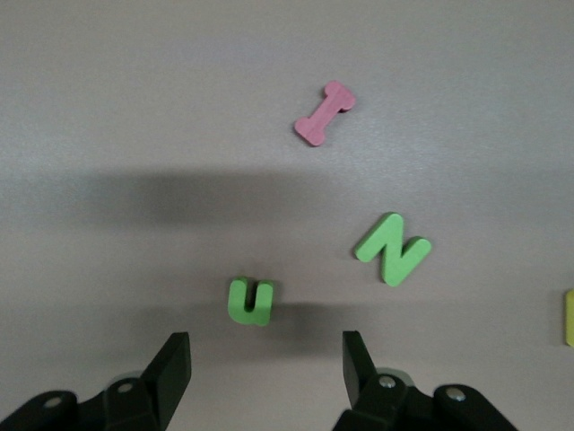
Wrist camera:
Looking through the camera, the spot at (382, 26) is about 177 millimetres away.
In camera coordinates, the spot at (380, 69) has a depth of 180 millimetres.
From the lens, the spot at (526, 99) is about 181 millimetres away.
